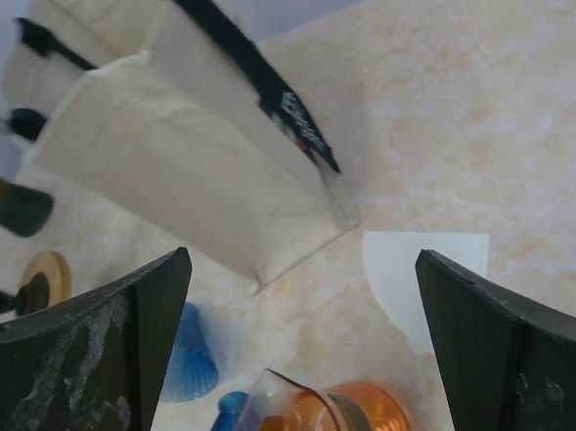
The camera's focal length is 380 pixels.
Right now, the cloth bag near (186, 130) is 0.184 metres from the gripper tips.
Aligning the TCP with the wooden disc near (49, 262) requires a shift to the left.
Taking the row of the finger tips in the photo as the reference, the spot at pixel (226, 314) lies below it.
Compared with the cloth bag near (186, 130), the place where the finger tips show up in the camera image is lower.
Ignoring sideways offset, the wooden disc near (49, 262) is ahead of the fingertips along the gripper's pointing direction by 0.158 metres.
